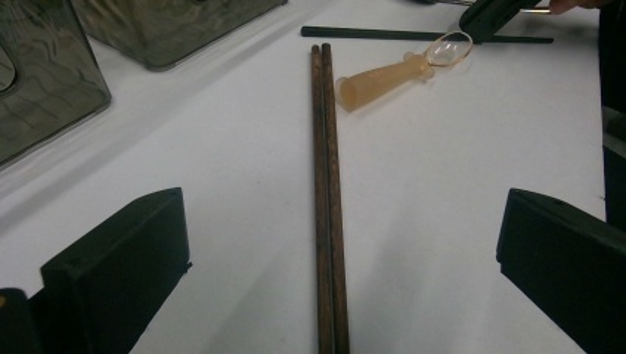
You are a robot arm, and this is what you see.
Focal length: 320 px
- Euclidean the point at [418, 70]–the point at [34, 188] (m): 0.228
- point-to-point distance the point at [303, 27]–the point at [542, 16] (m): 0.270
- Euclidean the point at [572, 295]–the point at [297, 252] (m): 0.094
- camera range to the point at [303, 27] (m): 0.253
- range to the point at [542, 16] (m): 0.337
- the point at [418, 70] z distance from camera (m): 0.223
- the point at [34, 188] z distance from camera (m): 0.140
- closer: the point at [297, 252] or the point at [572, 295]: point at [572, 295]
